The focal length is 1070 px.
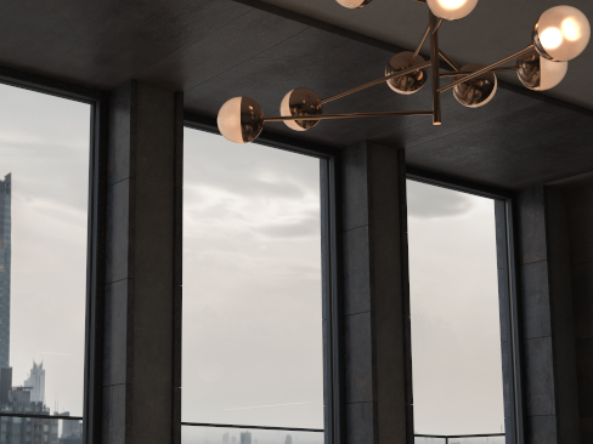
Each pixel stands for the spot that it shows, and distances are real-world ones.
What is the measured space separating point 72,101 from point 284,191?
168cm

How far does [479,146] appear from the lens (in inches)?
306

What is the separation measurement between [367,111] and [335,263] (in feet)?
3.69

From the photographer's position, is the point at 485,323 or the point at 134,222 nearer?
the point at 134,222

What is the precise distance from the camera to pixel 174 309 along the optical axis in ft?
20.4

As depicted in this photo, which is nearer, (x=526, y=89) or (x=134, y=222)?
(x=134, y=222)

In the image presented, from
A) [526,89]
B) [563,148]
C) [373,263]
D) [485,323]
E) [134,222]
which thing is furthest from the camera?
[485,323]

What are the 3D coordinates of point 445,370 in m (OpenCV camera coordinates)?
(1.09, 1.10, 8.06)

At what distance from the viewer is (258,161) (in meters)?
7.26

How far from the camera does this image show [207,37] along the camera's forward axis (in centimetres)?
580

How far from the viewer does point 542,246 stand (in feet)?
28.4

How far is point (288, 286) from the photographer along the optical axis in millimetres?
7217

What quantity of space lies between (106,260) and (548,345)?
3.83 m

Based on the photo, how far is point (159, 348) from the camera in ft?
20.1

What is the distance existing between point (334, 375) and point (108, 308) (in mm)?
1871

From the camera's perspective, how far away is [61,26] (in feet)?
18.3

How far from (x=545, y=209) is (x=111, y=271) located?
13.0ft

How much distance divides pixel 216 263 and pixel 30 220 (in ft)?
4.38

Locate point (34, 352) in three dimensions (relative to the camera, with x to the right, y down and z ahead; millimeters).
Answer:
(-1466, 731, 5881)

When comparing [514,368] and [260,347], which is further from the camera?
[514,368]

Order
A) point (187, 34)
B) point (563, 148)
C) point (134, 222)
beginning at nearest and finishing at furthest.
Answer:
point (187, 34), point (134, 222), point (563, 148)

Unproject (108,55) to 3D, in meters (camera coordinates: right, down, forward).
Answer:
(-1.05, -0.93, 5.98)

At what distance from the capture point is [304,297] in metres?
7.29
